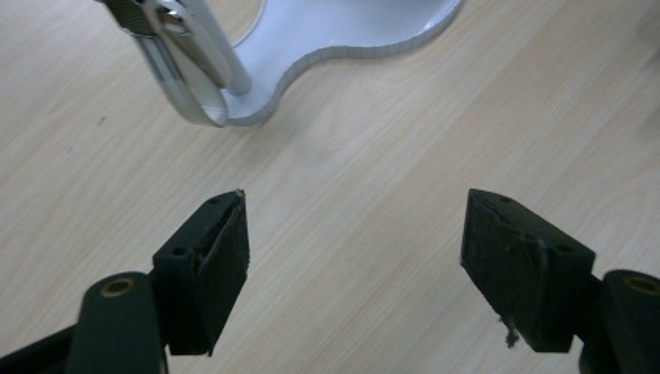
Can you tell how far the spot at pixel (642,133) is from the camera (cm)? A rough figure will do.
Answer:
24
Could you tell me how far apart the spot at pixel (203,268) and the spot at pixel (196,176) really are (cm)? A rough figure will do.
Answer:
20
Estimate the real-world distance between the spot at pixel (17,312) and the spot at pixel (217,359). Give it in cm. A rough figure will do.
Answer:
15
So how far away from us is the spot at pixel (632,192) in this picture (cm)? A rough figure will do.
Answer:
23
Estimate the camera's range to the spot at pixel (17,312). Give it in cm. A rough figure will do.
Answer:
24
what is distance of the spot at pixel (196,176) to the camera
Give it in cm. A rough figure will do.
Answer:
25
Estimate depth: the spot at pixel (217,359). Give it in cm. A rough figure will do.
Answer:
23
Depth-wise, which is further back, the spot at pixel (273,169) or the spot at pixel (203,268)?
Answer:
spot at pixel (273,169)
